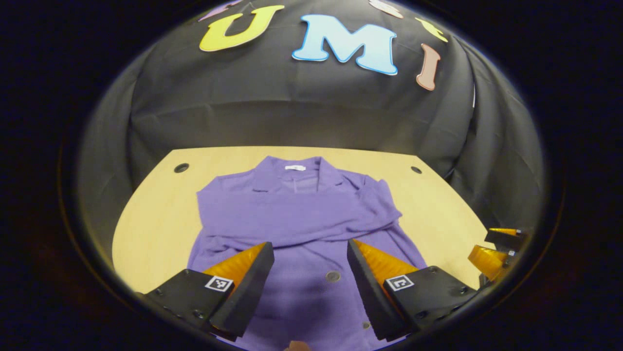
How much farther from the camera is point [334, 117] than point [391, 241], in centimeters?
The difference in camera distance, point [334, 117] minus point [391, 241], is 29.7 cm.
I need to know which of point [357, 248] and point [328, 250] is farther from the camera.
Seen from the camera, of point [357, 248] and point [328, 250] the further one is point [328, 250].
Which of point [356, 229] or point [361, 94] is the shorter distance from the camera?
Of the two, point [356, 229] and point [361, 94], the one nearest the camera is point [356, 229].
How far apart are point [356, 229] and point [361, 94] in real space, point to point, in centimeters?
distance from point [356, 229] to point [361, 94] is roughly 53.3 cm
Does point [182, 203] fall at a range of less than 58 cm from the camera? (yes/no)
Yes.
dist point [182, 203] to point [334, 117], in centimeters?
The 3D distance between point [182, 203] and point [334, 117] comes to 59.1 cm.
